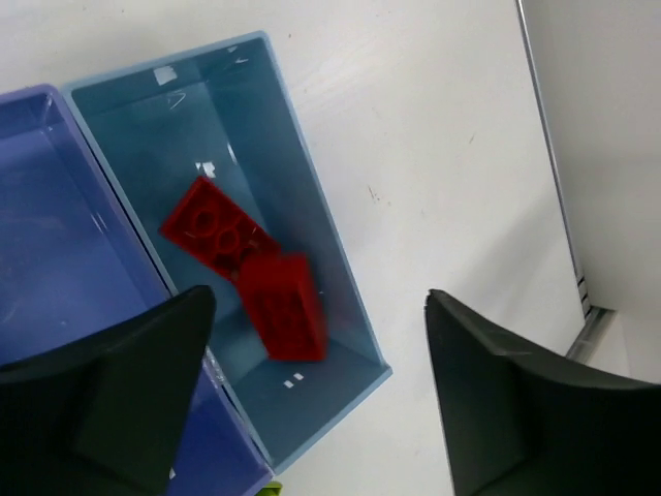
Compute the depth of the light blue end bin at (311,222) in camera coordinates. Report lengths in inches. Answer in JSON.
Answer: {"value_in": 7.6}
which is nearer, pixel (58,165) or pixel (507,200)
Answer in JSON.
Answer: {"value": "pixel (58,165)"}
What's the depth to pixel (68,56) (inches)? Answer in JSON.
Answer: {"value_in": 6.9}
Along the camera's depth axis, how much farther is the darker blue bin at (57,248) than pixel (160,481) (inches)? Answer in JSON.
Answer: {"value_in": 2.8}
